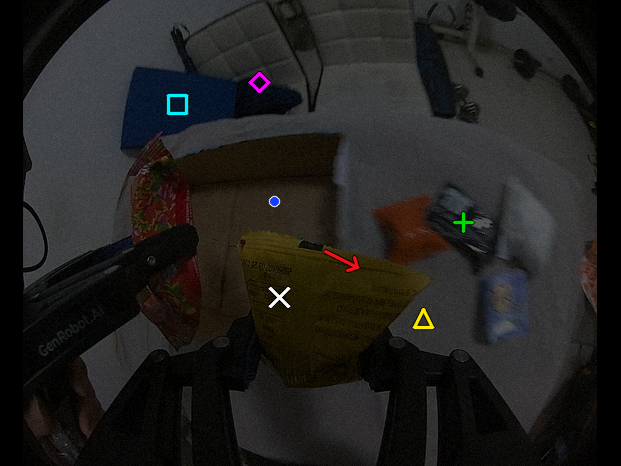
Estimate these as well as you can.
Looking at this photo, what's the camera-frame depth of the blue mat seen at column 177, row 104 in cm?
approximately 53.5 centimetres

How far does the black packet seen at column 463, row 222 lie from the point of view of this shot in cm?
approximately 25.0 centimetres

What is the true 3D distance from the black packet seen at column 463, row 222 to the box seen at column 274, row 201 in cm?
approximately 28.6 centimetres

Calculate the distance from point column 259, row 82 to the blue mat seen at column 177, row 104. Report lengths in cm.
approximately 33.4 centimetres

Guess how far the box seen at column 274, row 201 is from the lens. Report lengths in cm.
approximately 34.6 centimetres

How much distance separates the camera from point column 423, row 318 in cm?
approximately 26.2 centimetres

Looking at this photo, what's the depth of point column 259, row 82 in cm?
approximately 69.1 centimetres

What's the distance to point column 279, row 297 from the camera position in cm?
approximately 7.3 centimetres

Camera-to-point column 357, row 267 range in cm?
approximately 6.4 centimetres

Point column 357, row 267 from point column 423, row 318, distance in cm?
approximately 26.4 centimetres

